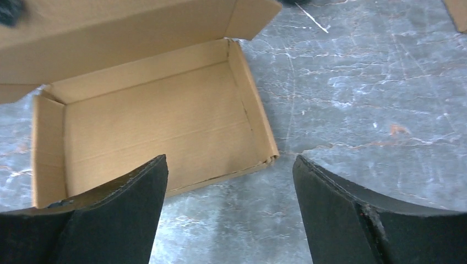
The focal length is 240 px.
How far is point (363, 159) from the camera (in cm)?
22.9
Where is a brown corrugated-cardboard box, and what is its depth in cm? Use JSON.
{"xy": [148, 95], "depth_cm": 25.5}
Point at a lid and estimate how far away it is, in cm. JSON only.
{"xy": [73, 38], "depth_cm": 15.1}
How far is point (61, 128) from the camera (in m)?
0.247
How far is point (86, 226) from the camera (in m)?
0.066
